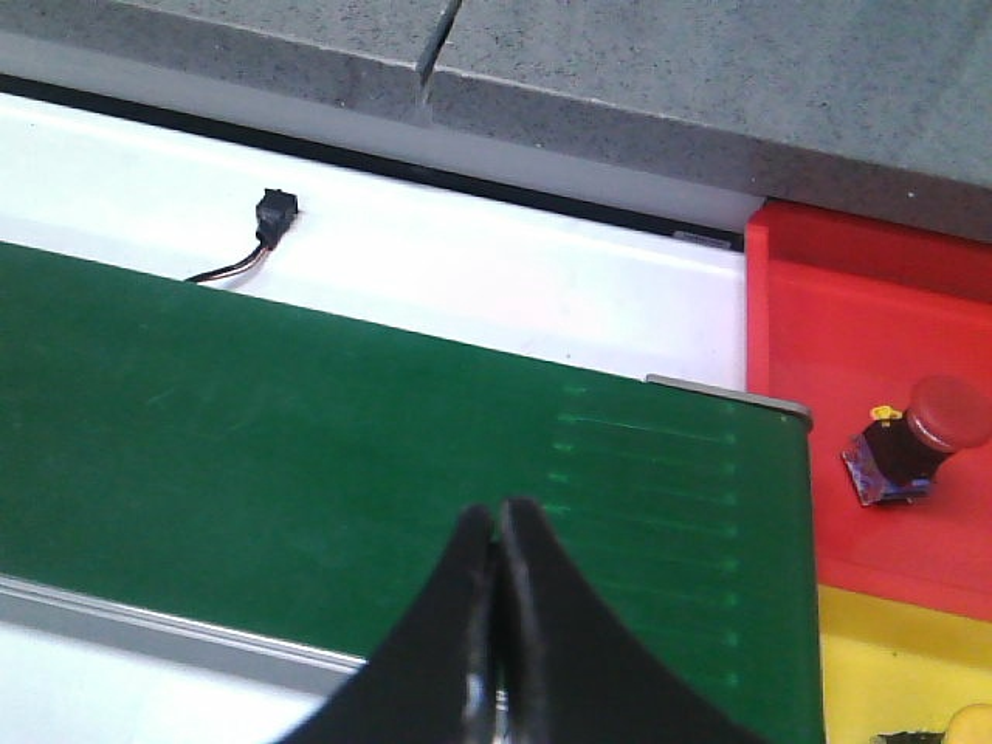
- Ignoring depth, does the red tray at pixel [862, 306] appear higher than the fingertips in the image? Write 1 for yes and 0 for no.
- 1.
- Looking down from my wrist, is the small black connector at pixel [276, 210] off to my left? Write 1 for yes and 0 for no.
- 1
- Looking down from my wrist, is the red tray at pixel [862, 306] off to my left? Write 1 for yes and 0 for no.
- 0
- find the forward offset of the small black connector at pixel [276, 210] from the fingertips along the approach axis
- ~38.5 cm.
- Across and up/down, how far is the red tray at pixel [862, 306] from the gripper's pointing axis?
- Right by 23.6 cm, then down by 7.1 cm.
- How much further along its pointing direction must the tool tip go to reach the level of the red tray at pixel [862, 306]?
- ~36.6 cm.
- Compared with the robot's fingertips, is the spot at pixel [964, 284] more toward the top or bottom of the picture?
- Top.
